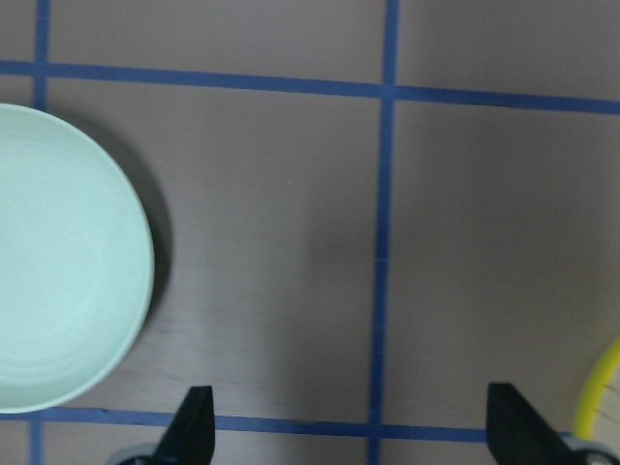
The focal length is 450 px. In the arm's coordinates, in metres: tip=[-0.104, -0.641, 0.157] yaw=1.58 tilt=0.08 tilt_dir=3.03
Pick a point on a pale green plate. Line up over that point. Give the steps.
Pale green plate: pixel (76, 244)
Where the gripper would land: (328, 310)
Gap right in the picture ≈ -0.175 m
Gap up in the picture ≈ 0.050 m
Picture right, in the arm's axes = (cos(yaw), sin(yaw)) = (cos(1.58), sin(1.58)) = (-0.009, 1.000)
Picture up, in the arm's axes = (-sin(yaw), cos(yaw)) = (-1.000, -0.009)
Move = gap right × picture right + gap up × picture up = -0.175 × (-0.009, 1.000) + 0.050 × (-1.000, -0.009) = (-0.048, -0.175) m
Goal = tip + move = (-0.104, -0.641) + (-0.048, -0.175) = (-0.152, -0.816) m
Length of the move = √((-0.048)² + (-0.175)²) = 0.181 m
Lined up before the move (within 0.02 m)? 0.181 ≥ 0.02, so no
